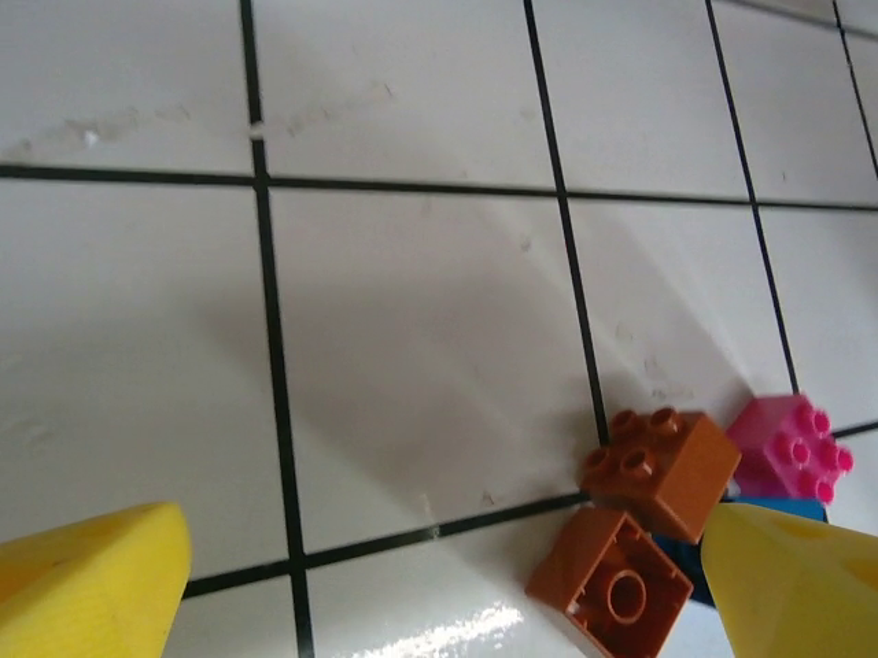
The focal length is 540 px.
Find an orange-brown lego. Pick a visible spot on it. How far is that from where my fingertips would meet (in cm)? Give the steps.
Where the fingertips would meet: at (444, 529), depth ≈ 9.4 cm
Orange-brown lego: at (666, 466), depth ≈ 14.6 cm
Forward = object depth − fingertip depth = 14.6 − 9.4 = 5.2 cm
Right of the fingertips ≈ 6.1 cm
Down from the fingertips ≈ 0.2 cm
Straight-line distance = √(forward² + right² + down²) = √(5.2² + 6.1² + 0.2²) = 8.0 cm
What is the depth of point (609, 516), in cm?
15.1
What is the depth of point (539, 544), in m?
0.160
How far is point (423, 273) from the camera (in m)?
0.161
